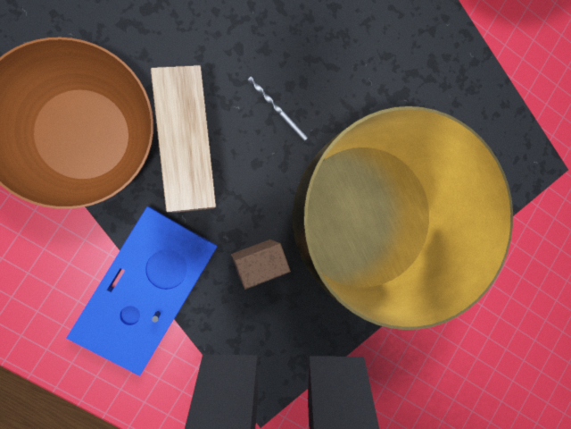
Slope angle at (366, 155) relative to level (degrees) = 0
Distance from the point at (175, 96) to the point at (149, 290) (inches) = 6.2
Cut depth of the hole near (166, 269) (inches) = 0.2
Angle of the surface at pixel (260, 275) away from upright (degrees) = 90
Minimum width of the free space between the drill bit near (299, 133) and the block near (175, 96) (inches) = 1.7
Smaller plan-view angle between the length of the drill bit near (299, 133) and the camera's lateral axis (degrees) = 46
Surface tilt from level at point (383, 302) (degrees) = 81
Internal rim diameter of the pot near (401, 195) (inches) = 5.9
